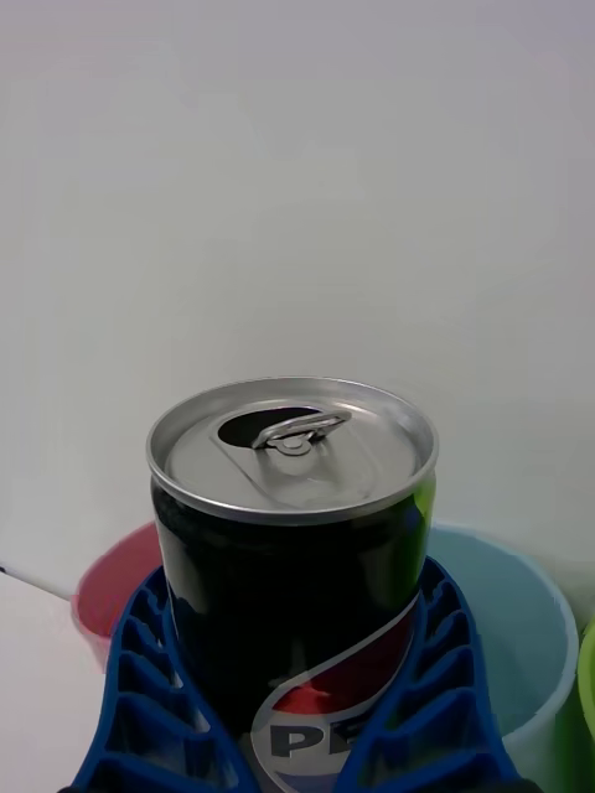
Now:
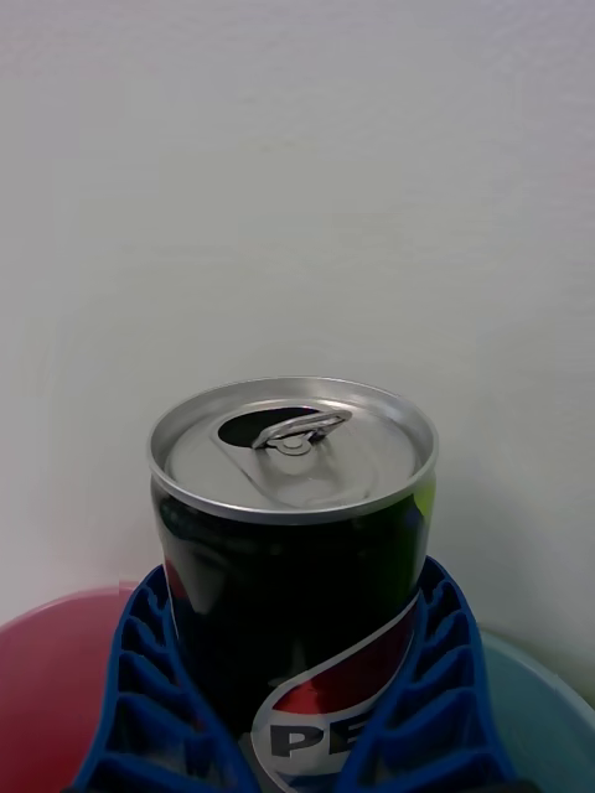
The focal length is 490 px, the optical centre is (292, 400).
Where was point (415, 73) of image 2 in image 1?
[464, 189]
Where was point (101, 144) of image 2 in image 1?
[285, 213]
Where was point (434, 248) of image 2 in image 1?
[471, 282]
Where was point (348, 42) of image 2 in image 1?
[429, 171]
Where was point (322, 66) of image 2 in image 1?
[414, 182]
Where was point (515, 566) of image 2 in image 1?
[517, 495]
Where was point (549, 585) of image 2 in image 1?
[540, 510]
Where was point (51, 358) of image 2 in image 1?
[230, 336]
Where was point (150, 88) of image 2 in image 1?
[318, 186]
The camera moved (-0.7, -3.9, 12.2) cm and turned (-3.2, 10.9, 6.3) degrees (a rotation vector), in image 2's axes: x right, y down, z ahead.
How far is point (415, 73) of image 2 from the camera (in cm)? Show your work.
Same point in image 1: (464, 189)
Lens distortion: small
Without the rotation = (464, 189) rotated by (3.2, -10.9, -6.3) degrees = (343, 153)
Disparity in y = 153 − 73 = 80 px
Pixels from centre = 153 − 400 = -247 px
Depth = (focal length × move down − pixels from centre × move ahead) ÷ disparity = (490 × (-3.9) − (-247) × 12.2) ÷ 80 = (-1911 − (-3013.4)) ÷ 80 = 1102.4 ÷ 80 = 13.8 cm
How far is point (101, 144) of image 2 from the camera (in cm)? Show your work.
Same point in image 1: (285, 213)
Lens distortion: small
Without the rotation = (285, 213) rotated by (3.2, -10.9, -6.3) degrees = (166, 183)
Disparity in x = 166 − 101 = 65 px
Pixels from centre = 166 − 292 = -126 px
Depth = (focal length × move right − pixels from centre × move ahead) ÷ disparity = (490 × (-0.7) − (-126) × 12.2) ÷ 65 = (-343 − (-1537.2)) ÷ 65 = 1194.2 ÷ 65 = 18.4 cm
